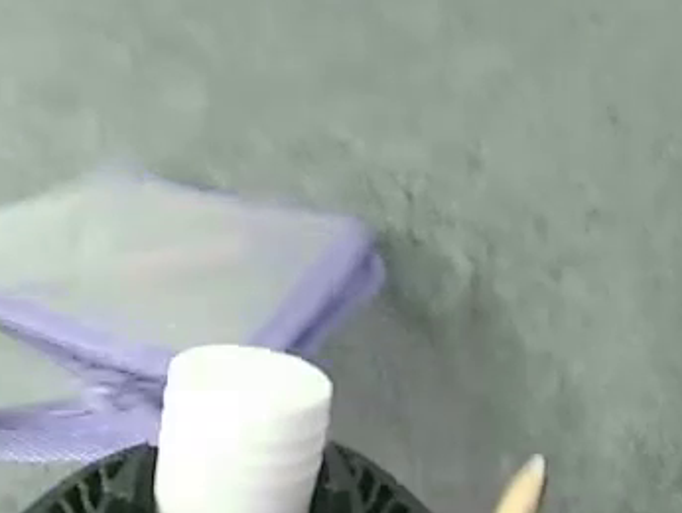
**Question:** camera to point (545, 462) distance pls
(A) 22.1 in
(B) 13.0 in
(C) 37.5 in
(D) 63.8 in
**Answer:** B

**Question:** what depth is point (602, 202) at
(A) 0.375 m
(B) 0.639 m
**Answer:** A

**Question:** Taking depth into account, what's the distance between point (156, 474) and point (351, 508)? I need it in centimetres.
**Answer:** 2.9 cm

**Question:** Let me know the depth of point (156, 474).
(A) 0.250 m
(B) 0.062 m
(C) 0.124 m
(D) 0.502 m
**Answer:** C

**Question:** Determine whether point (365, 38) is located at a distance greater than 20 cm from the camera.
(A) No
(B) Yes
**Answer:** B

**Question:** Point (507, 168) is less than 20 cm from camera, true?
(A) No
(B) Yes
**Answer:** A

